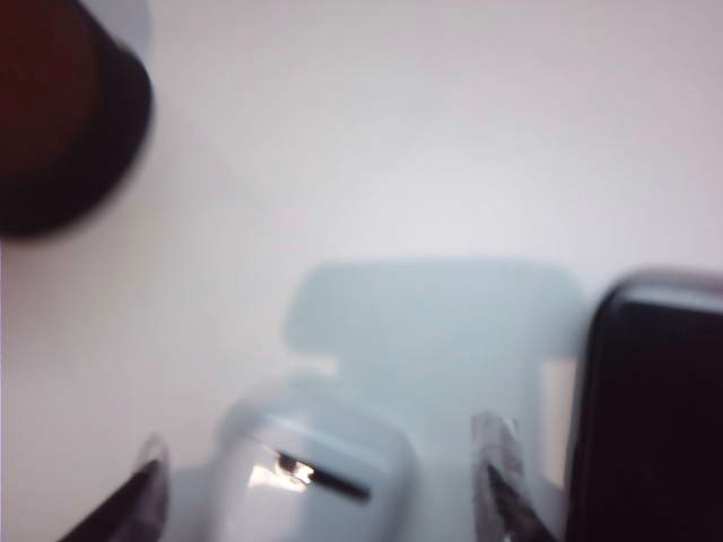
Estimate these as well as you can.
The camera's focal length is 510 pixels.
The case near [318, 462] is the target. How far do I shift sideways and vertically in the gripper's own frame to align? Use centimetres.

left by 0.4 cm, down by 2.3 cm

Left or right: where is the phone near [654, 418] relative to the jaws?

right

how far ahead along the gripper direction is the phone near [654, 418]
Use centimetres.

about 2.3 cm

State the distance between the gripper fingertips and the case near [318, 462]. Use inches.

about 1.2 in

